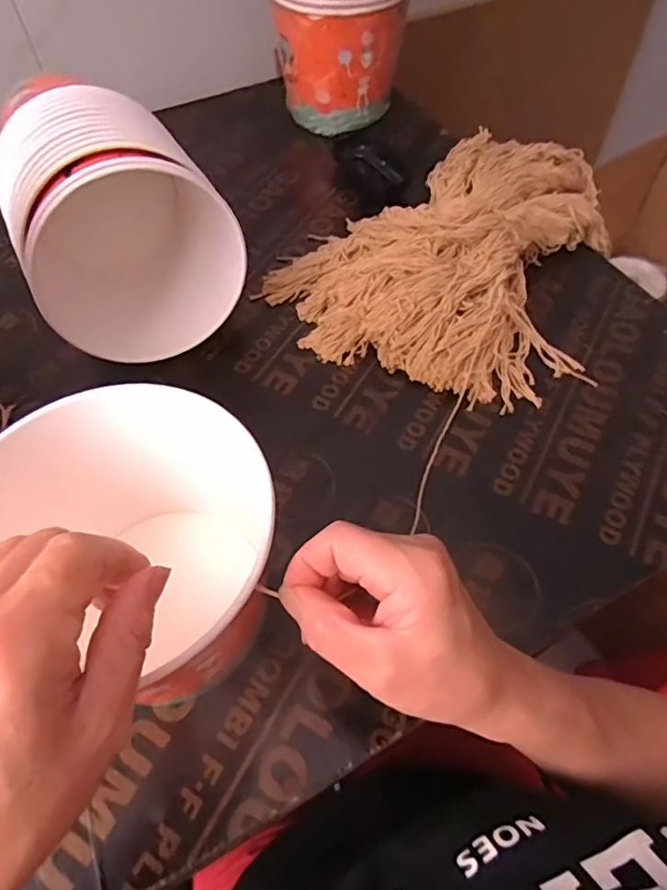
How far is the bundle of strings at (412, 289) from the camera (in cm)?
53.7
